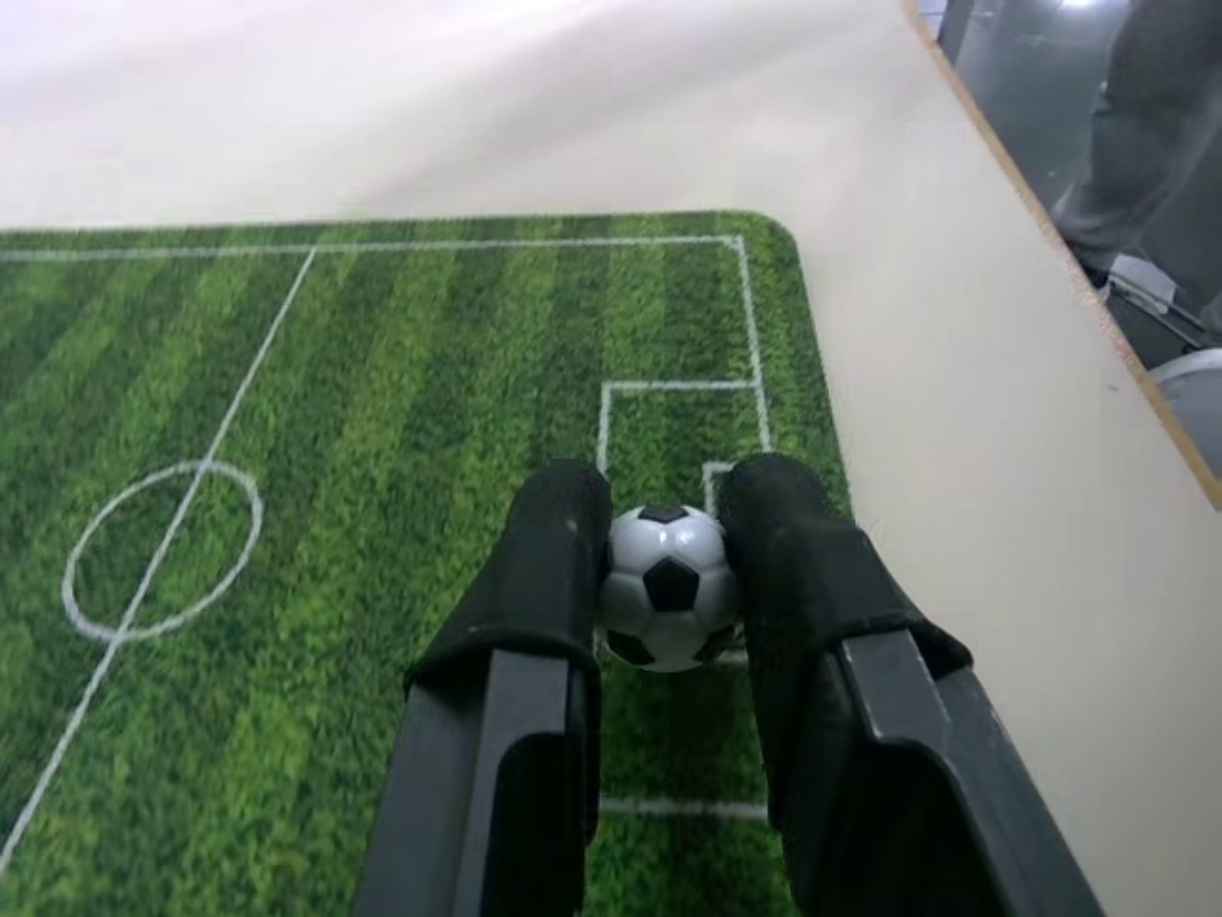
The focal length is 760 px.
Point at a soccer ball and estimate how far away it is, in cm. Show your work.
Pixel: (669, 600)
Opposite edges: (668, 507), (668, 671)
Apparent size = 671 - 507 = 164 px
Actual size ≈ 2.1 cm
Distance from the camera = focal length × actual size / apparent size = 760 × 2.1 / 164 = 9.7 cm
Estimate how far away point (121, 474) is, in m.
0.146
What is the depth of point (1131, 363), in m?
0.143
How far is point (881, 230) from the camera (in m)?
0.179
